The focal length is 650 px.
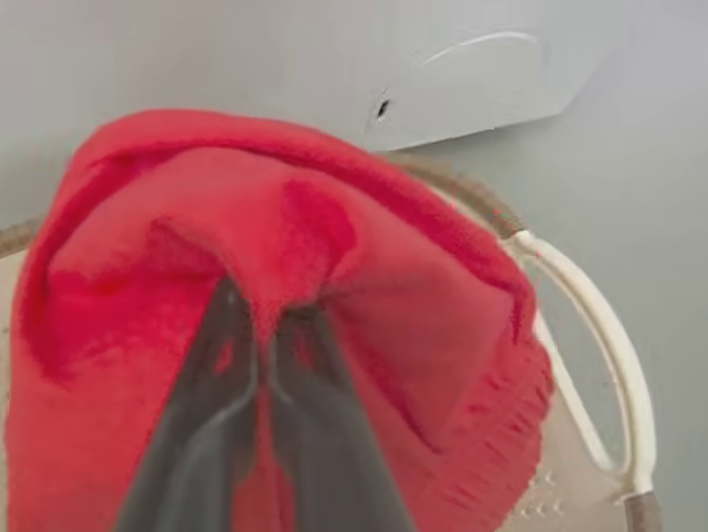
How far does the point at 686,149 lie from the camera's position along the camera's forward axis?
1.770 ft

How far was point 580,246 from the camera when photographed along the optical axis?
19.34 inches

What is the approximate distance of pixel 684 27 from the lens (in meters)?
0.59

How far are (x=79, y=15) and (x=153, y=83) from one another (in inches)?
2.33

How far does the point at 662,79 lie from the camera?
56.4 cm

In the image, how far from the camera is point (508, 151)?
0.51 metres

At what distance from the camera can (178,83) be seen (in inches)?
12.43

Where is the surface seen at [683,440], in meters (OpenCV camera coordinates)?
(0.213, 0.114, 0.450)

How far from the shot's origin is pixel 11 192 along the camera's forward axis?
13.84 inches

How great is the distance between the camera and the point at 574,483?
0.30 metres

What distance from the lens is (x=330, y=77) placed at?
357 millimetres

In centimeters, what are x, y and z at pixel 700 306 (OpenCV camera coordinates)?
(24.5, 2.9, 49.0)

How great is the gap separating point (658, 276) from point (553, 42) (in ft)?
0.64

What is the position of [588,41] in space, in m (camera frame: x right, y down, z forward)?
(0.145, -0.140, 0.419)

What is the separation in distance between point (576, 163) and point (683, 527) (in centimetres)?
26.1

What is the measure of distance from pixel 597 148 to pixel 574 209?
0.204 feet
